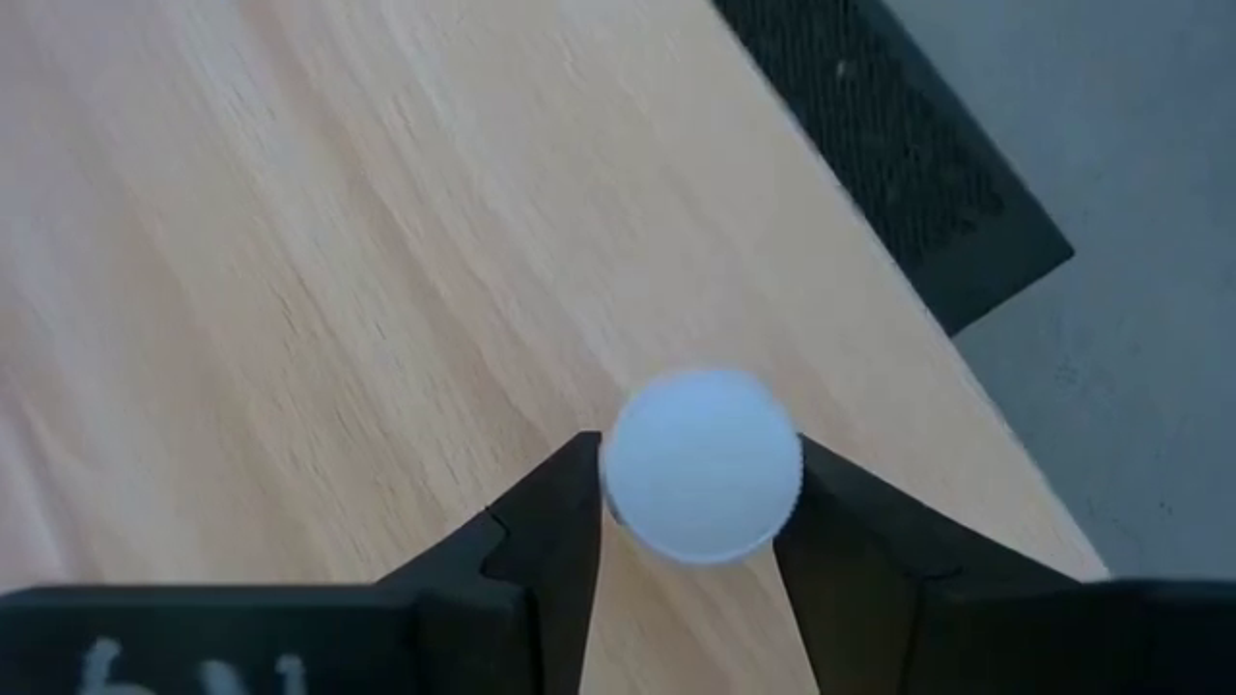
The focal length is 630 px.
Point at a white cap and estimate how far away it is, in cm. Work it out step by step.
Position in the image: (702, 452)
Endpoints: (634, 396), (773, 535)
Size in the image = sqrt((773 - 634)^2 + (535 - 396)^2) = 197 px
Actual size ≈ 2.5 cm
Distance = focal length * actual size / size in the image = 630 * 2.5 / 197 = 8.0 cm
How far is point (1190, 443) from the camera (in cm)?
90.4
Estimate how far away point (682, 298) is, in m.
0.14
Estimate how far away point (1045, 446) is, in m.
0.91
